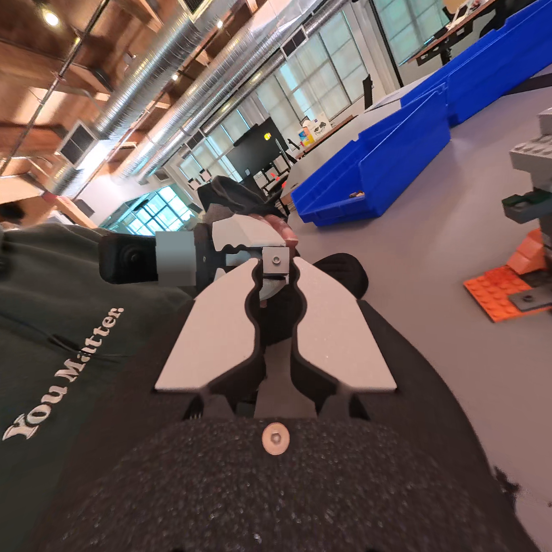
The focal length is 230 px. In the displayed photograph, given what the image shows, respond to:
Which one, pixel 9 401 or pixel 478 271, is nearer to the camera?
pixel 9 401

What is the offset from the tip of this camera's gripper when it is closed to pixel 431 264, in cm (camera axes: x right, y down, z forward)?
(16.9, -0.4, 10.8)

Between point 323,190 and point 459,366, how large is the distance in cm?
49.9

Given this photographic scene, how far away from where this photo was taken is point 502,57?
45.6cm

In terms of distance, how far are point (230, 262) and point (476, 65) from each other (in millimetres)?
643

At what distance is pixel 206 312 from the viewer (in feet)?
0.288

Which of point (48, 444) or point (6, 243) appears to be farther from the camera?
point (6, 243)

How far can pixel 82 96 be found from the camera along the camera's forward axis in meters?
3.336

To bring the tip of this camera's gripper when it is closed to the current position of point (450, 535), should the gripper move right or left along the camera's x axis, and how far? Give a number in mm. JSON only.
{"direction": "right", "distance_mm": 29}

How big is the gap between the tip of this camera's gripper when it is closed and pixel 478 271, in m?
0.196

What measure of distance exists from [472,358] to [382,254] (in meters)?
0.182

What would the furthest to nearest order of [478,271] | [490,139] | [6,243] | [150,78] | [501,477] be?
1. [150,78]
2. [490,139]
3. [6,243]
4. [478,271]
5. [501,477]

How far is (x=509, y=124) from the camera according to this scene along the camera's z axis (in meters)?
0.383

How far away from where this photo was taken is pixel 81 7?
2.499 metres

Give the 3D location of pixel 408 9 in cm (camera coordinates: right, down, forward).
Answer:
(272.1, -548.7, 476.0)

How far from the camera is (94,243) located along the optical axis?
30.9cm

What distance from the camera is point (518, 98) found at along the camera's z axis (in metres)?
0.433

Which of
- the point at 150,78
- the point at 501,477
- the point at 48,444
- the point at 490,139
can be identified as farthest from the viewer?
the point at 150,78

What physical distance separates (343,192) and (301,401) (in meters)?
0.530

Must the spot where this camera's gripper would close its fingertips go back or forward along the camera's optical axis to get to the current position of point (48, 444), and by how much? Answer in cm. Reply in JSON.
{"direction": "forward", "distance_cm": 2.2}

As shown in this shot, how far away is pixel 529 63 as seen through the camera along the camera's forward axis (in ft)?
1.523

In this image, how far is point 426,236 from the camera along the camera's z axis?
0.292m

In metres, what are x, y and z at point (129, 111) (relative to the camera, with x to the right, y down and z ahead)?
(-2.088, -2.346, 3.301)

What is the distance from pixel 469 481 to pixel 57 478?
0.239m

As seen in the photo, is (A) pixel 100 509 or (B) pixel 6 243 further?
(B) pixel 6 243

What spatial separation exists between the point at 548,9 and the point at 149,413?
827 mm

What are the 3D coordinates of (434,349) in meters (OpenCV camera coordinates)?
(0.125, 0.058, 0.182)
